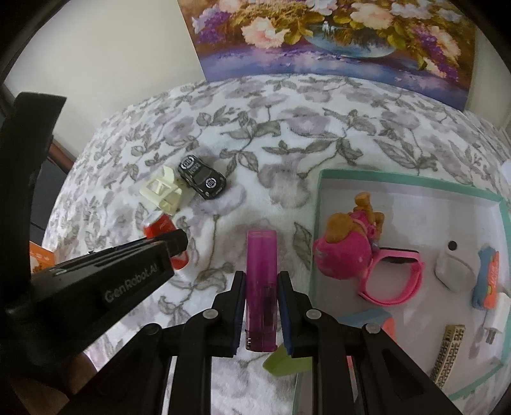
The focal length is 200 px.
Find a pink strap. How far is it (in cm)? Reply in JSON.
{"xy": [414, 282], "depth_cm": 12.4}
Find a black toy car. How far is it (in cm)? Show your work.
Location: (206, 180)
Opposite edges: (191, 187), (209, 167)
Size in the image = √((209 - 191)² + (187 - 167)²) = 27 px
Actual size ≈ 3.1 cm
Depth = focal length · actual size / size in the image = 200 · 3.1 / 27 = 23.0 cm
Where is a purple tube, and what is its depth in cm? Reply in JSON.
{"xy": [261, 242], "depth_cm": 12.4}
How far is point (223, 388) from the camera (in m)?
0.139
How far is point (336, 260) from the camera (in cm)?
11.1
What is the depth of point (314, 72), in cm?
28.5
